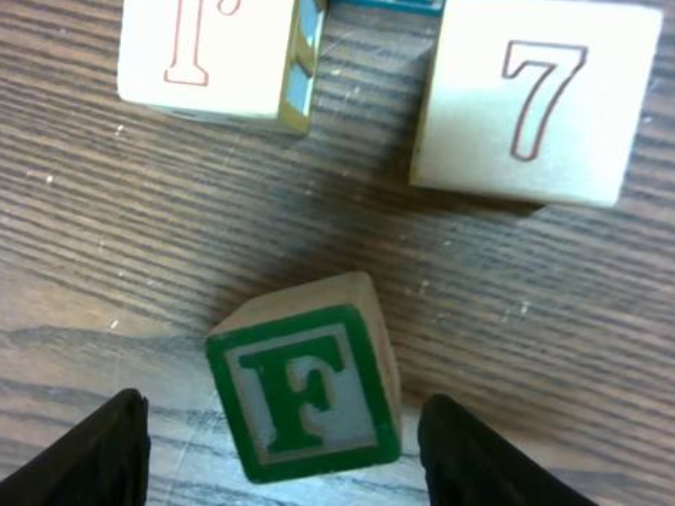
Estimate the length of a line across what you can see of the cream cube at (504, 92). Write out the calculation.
Physical size ~ 3.1 cm
Endpoints: (429, 82), (638, 111)
Size in pixels = sqrt((638 - 429)**2 + (111 - 82)**2) = 211 px
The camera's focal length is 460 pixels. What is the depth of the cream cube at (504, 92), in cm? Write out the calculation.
Depth = focal length * physical size / size in pixels = 460 * 3.1 / 211 = 6.8 cm
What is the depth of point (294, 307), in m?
0.084
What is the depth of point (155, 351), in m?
0.122
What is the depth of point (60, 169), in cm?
12.0
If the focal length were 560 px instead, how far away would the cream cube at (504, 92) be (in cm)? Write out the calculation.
Depth = focal length * physical size / size in pixels = 560 * 3.1 / 211 = 8.2 cm
